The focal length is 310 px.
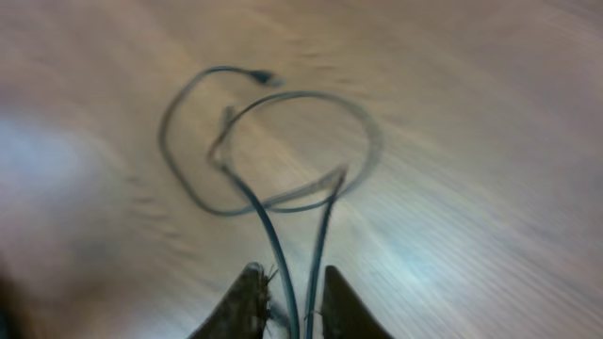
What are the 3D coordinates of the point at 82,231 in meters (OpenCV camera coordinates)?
(-0.272, 0.080, 0.381)

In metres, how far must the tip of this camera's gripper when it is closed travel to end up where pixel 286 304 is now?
0.254

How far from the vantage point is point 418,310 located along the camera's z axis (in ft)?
0.999

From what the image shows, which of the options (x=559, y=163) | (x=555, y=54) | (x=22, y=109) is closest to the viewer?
(x=559, y=163)

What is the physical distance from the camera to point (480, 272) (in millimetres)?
306

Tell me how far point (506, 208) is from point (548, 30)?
0.767 ft

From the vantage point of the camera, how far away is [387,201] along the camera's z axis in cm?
33.9

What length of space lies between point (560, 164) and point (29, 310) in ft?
2.060

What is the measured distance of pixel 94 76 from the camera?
1.473ft

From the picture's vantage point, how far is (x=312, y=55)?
1.333 ft

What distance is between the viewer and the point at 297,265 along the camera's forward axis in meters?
0.333

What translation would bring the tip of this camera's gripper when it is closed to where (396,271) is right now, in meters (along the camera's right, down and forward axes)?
(0.102, 0.073, 0.223)

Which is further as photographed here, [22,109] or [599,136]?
[22,109]

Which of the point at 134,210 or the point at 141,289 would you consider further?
the point at 134,210

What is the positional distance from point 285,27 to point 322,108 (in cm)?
13.8

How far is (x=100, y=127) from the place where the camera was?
1.384ft

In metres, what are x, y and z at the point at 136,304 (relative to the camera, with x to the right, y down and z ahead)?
(-0.186, 0.156, 0.346)

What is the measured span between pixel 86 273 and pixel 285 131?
0.973ft

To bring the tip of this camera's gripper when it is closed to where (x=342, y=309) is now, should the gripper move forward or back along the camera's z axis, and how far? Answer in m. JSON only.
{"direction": "back", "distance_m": 0.029}

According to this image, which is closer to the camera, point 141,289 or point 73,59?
point 141,289

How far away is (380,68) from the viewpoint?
1.270 feet

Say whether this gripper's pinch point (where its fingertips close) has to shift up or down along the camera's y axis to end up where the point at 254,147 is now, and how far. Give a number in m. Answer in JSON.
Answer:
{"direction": "up", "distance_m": 0.060}

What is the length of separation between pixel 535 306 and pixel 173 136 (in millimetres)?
444

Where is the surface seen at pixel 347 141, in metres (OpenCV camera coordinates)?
(0.058, -0.031, 0.365)

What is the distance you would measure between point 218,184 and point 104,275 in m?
0.173

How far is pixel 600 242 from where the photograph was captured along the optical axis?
0.299 metres

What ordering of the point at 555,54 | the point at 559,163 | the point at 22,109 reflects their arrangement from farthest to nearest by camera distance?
the point at 22,109
the point at 555,54
the point at 559,163
